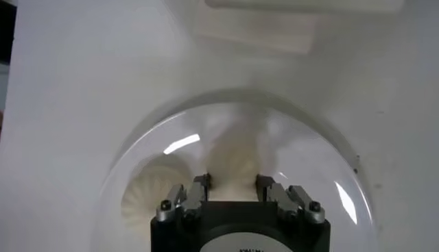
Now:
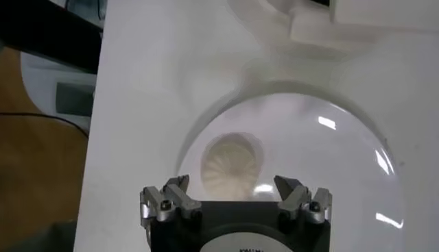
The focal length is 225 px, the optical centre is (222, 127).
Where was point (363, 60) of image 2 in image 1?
[330, 59]
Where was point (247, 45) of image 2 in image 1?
[187, 44]
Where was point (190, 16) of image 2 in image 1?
[118, 11]
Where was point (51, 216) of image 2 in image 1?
hidden
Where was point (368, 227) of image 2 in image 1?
out of view
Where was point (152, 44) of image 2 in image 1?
[74, 46]
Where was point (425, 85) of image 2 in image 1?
[406, 88]
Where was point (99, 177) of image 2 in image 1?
[10, 208]
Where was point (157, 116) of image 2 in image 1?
[80, 132]
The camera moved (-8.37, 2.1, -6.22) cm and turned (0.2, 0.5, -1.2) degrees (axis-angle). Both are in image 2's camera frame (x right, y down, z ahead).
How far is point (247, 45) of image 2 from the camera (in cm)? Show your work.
In image 1: (187, 44)
Lens distortion: small
Without the rotation = (187, 44) rotated by (-0.2, -0.5, 1.2) degrees = (187, 44)
Disparity in x = 187 - 247 = -60 px
Pixels from centre = 187 - 222 = -35 px
Depth = (focal length * move right - pixels from centre * move ahead) / disparity = (225 * (-8.37) - (-35) * (-6.22)) / (-60) = (-1883.25 - 217.7) / (-60) = -2100.95 / (-60) = 35.0 cm
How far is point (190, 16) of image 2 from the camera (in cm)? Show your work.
In image 1: (118, 11)
Lens distortion: small
Without the rotation = (118, 11) rotated by (-0.2, -0.5, 1.2) degrees = (118, 9)
Disparity in x = 118 - 190 = -72 px
Pixels from centre = 118 - 222 = -104 px
Depth = (focal length * move right - pixels from centre * move ahead) / disparity = (225 * (-8.37) - (-104) * (-6.22)) / (-72) = (-1883.25 - 646.88) / (-72) = -2530.13 / (-72) = 35.1 cm
